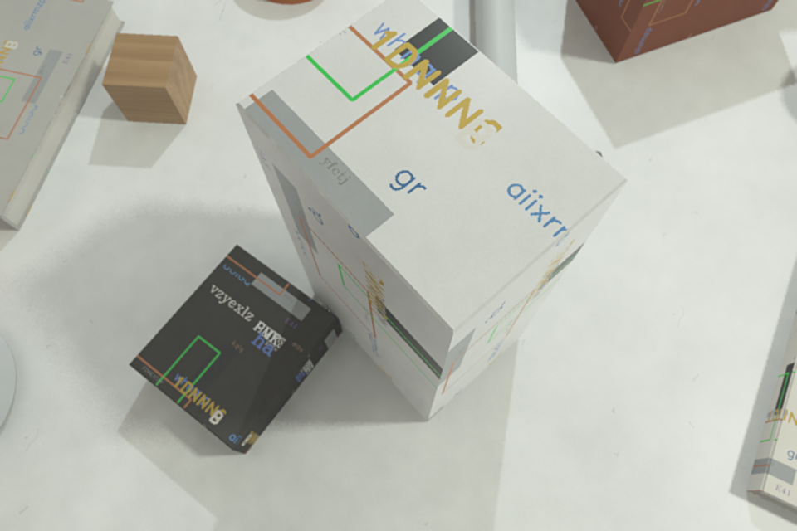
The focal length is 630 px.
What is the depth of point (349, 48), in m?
0.190
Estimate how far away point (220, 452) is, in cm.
31.7
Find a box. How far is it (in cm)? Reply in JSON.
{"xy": [424, 194], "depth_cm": 17.2}
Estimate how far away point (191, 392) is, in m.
0.300
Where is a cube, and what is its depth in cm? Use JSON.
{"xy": [150, 78], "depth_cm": 35.6}
